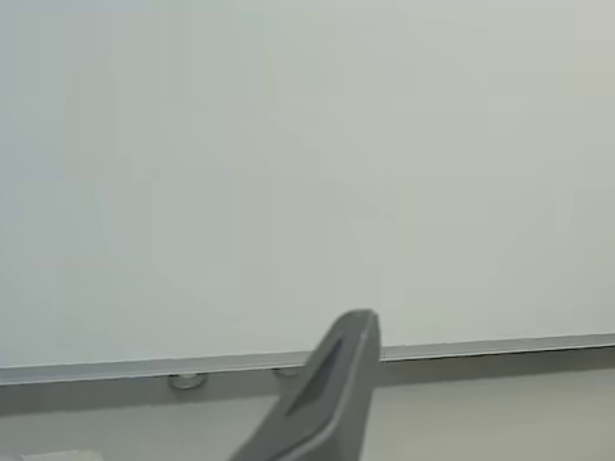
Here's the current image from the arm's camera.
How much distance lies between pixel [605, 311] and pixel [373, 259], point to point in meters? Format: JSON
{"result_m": 0.289}
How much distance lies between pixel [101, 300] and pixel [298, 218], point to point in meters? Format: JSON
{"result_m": 0.187}
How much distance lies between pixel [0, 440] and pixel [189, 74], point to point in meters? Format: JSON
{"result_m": 0.414}
